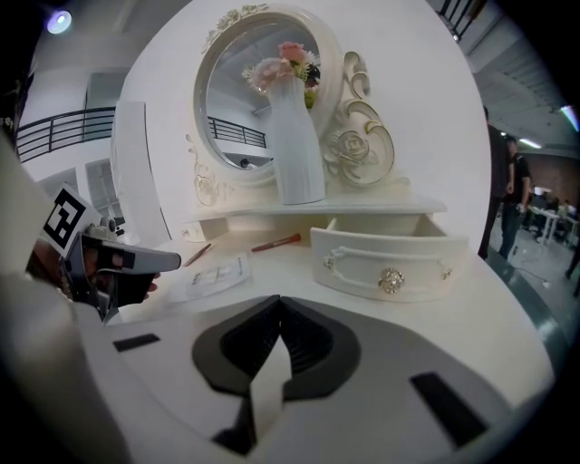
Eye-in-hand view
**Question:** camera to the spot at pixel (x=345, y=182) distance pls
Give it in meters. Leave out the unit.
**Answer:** 0.280

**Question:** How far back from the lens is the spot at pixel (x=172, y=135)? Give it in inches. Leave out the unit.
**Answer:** 19.0

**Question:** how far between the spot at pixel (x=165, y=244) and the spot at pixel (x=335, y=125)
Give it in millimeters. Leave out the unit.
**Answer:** 739

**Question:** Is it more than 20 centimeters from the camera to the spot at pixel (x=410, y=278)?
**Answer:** no

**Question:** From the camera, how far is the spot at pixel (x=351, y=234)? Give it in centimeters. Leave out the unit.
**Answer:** 12.8

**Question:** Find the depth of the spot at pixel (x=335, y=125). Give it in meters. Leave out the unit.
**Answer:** 0.237

